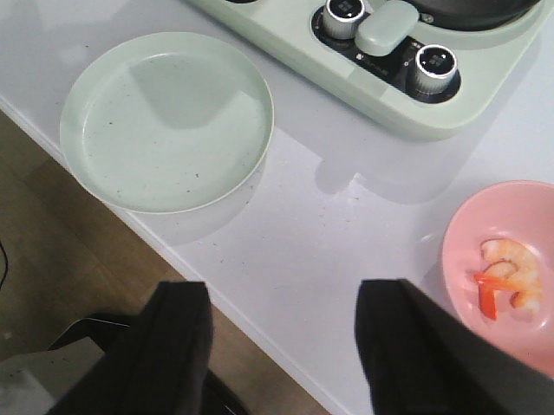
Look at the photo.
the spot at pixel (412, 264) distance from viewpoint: 0.352m
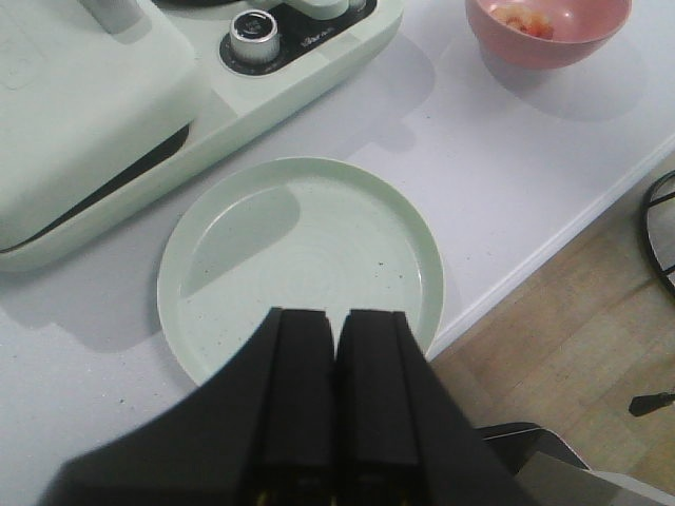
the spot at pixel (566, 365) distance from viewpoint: 1.151m
